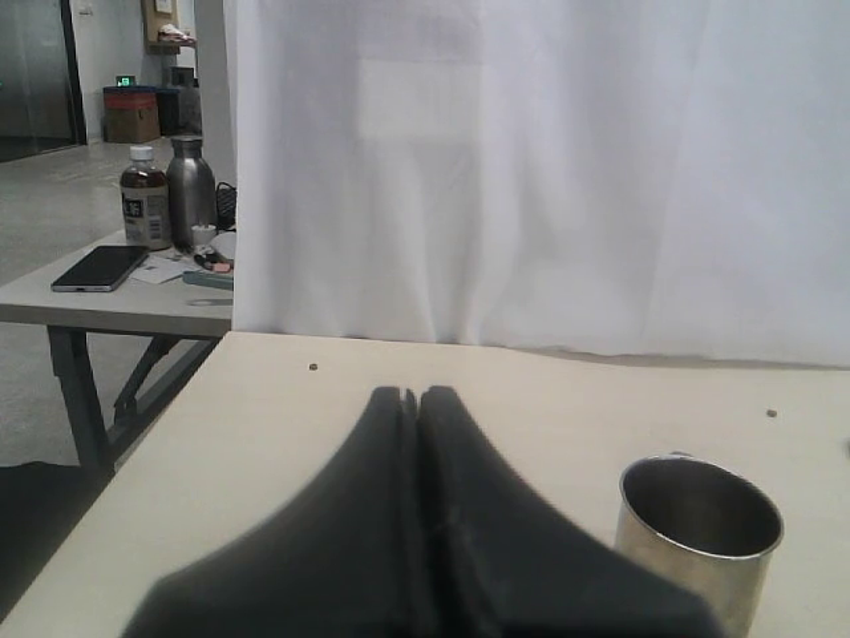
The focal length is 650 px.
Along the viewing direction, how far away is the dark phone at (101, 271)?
That's 35.8 in.
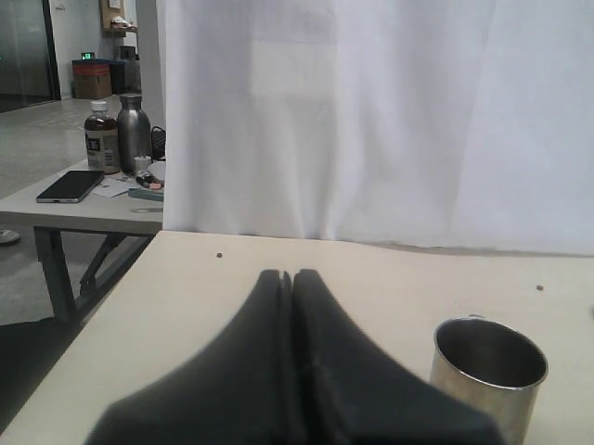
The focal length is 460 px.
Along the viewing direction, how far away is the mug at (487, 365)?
That's 15.6 in.
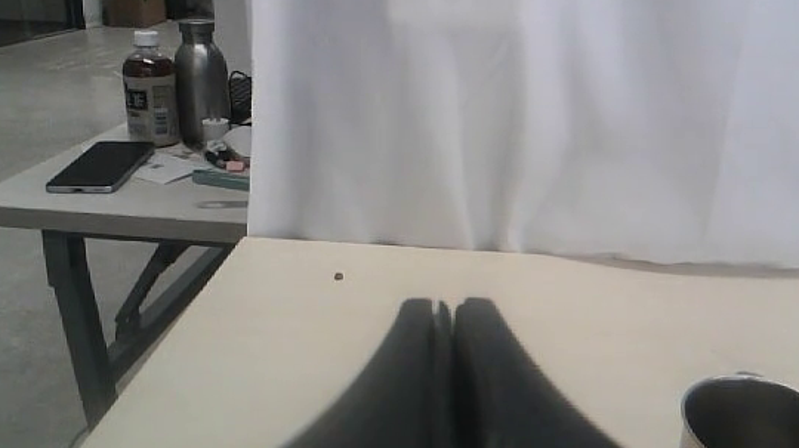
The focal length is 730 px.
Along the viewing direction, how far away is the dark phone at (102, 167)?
That's 36.2 in.
